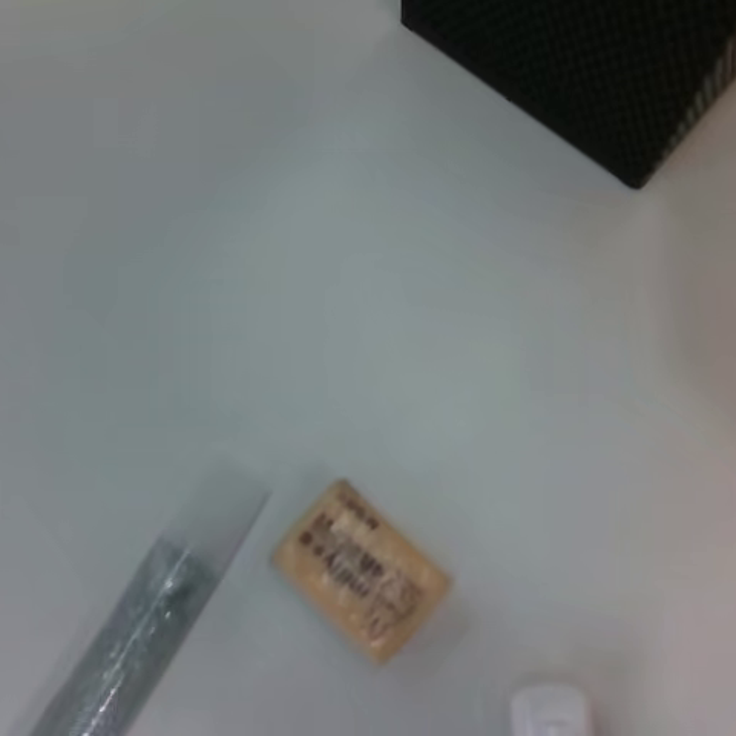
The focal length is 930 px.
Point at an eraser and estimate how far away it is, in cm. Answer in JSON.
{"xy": [361, 569], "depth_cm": 18.6}
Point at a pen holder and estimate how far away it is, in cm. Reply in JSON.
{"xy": [592, 62], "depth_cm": 18.8}
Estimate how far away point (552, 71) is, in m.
0.20
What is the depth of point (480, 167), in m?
0.22
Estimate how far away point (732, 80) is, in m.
0.21
